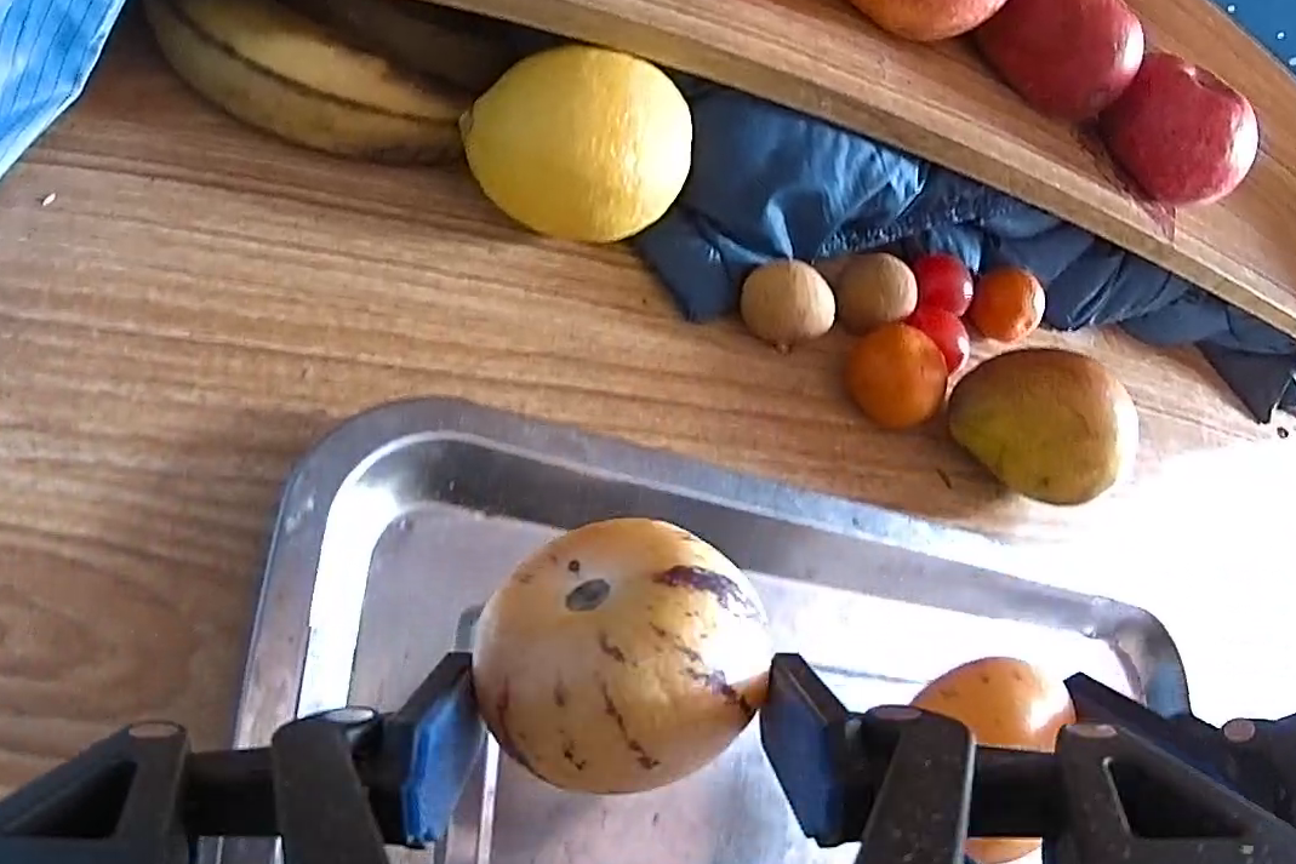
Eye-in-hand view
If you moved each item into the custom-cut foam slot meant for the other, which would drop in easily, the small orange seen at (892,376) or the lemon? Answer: the small orange
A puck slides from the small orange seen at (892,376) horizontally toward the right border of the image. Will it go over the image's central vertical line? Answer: no
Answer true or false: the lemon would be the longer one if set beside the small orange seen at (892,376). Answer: true
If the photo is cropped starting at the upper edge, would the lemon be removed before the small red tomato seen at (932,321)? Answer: yes
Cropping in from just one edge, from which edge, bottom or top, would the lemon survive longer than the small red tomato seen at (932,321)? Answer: bottom
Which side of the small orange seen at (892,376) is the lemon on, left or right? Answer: left
